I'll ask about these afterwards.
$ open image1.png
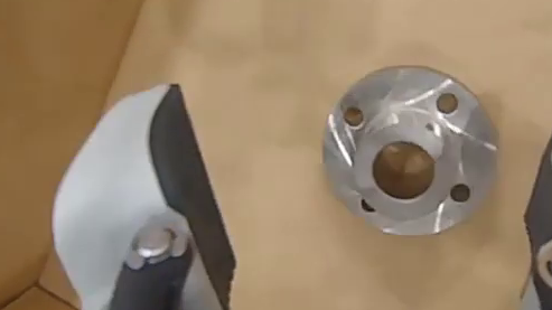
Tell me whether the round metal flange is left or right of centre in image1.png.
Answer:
right
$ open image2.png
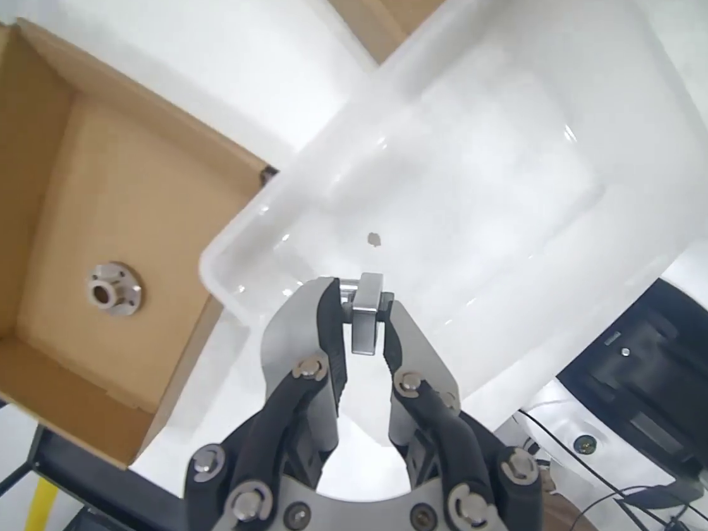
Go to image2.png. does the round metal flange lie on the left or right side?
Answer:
left
